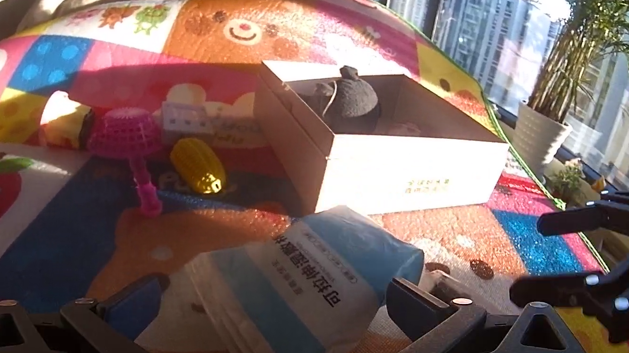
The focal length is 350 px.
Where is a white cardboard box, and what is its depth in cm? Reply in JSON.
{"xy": [413, 162], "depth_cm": 26.8}
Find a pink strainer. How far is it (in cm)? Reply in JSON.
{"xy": [125, 129], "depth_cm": 30.3}
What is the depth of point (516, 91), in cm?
202.3
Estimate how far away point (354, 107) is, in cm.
33.1
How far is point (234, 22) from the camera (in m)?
0.449
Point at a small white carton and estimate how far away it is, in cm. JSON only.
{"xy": [186, 119], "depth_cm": 33.7}
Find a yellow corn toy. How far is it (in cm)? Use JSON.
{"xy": [198, 166], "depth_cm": 27.0}
